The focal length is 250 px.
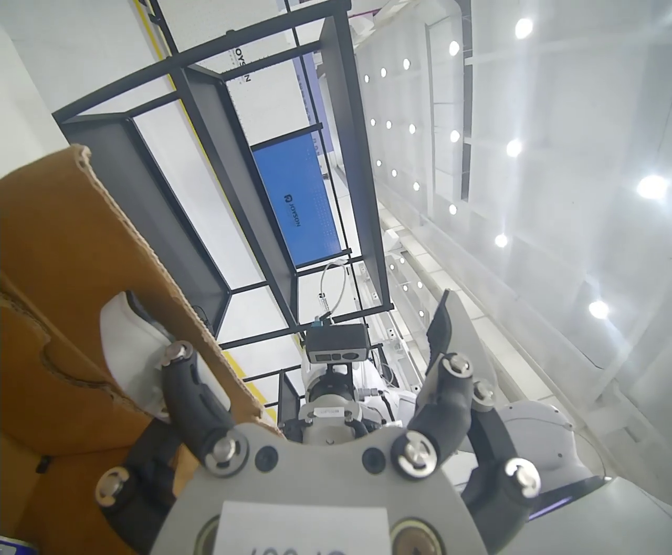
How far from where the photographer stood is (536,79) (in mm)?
2850

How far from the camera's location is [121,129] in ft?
2.550

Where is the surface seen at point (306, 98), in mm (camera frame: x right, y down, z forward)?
(-141, -1753, 2339)

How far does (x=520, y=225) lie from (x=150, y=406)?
16.876 feet

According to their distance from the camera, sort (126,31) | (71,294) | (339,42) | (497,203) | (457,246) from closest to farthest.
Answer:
(71,294) → (339,42) → (126,31) → (497,203) → (457,246)

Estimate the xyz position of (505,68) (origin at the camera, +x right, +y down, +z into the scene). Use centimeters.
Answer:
(246.6, -285.4, 308.6)

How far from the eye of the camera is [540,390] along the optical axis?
3783 mm

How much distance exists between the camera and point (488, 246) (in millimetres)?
4626

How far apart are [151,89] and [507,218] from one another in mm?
4974

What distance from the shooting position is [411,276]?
6.035 meters

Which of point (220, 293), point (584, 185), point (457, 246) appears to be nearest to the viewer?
point (220, 293)

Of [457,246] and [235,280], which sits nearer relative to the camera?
[235,280]

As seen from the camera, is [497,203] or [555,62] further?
[497,203]

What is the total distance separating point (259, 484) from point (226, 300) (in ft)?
4.031

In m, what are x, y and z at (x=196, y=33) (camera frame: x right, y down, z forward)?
(-1.035, -2.052, 1.921)

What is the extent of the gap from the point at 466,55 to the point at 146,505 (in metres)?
5.136

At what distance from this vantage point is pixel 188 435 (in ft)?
0.206

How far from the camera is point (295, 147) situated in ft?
8.353

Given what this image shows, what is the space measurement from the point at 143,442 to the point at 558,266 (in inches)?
201.46

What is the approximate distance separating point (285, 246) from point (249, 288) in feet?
0.954

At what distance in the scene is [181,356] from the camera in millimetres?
73

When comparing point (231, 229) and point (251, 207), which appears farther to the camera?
point (231, 229)

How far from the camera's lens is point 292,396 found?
1.698 meters
